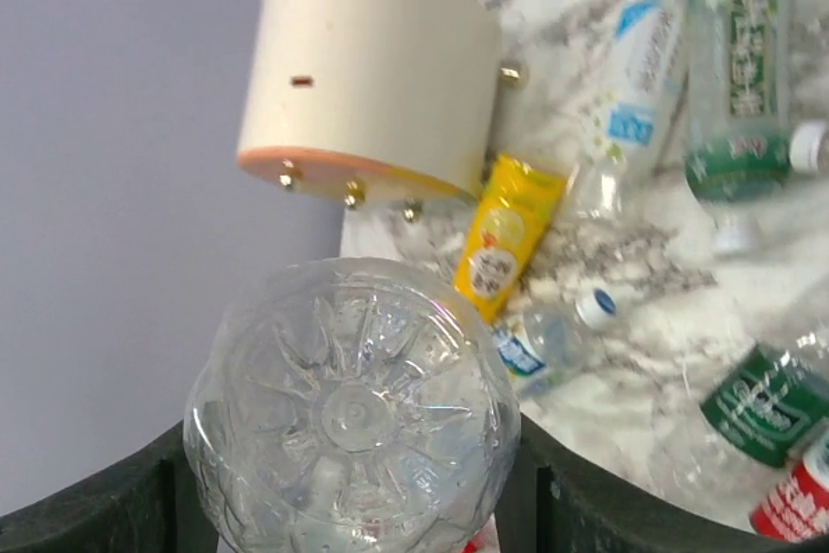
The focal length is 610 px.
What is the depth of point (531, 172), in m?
0.531
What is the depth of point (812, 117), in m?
0.412
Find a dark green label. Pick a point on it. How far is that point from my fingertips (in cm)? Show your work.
Where the fingertips would meet: pixel (358, 413), depth ≈ 14.9 cm
Dark green label: pixel (769, 404), depth ≈ 36.5 cm
Ahead = object depth − fingertip depth = 36.5 − 14.9 = 21.6 cm
Right of the fingertips ≈ 24.1 cm
Down from the fingertips ≈ 2.2 cm
Total distance = √(ahead² + right² + down²) = √(21.6² + 24.1² + 2.2²) = 32.4 cm
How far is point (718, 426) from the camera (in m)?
0.389
